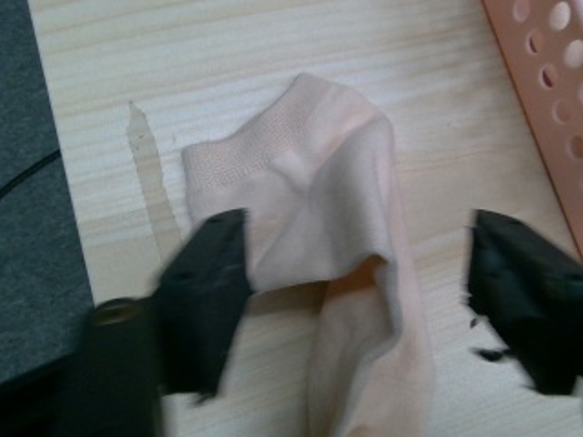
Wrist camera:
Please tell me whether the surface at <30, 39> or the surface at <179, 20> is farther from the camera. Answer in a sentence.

When the surface at <30, 39> and the surface at <179, 20> are compared by camera distance, the farther is the surface at <30, 39>.

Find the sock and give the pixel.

<332, 239>

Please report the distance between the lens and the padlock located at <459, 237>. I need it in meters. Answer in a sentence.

I can't see the padlock here.

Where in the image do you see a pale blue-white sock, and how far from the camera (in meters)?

I don't see a pale blue-white sock.

